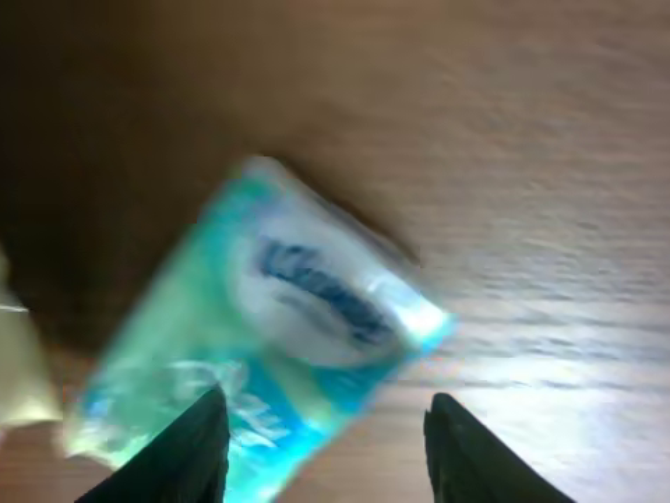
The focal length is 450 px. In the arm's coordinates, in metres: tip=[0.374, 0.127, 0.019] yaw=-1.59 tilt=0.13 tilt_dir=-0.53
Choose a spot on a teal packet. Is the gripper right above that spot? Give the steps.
Teal packet: pixel (272, 315)
Spot straight below the gripper: (325, 416)
Gap right in the image ≈ -0.010 m
Gap up in the image ≈ 0.022 m
Image right, in the arm's axes = (cos(yaw), sin(yaw)) = (cos(-1.59), sin(-1.59)) = (-0.019, -1.000)
Image up, in the arm's axes = (-sin(yaw), cos(yaw)) = (1.000, -0.019)
Move = gap right * image right + gap up * image up = -0.010 * (-0.019, -1.000) + 0.022 * (1.000, -0.019) = (0.022, 0.010) m
Target = tip + move = (0.374, 0.127) + (0.022, 0.010) = (0.396, 0.137) m
Length of the move = sqrt(0.022^2 + 0.010^2) = 0.024 m
Lined up (within 0.02 m)? 0.024 >= 0.02, so no
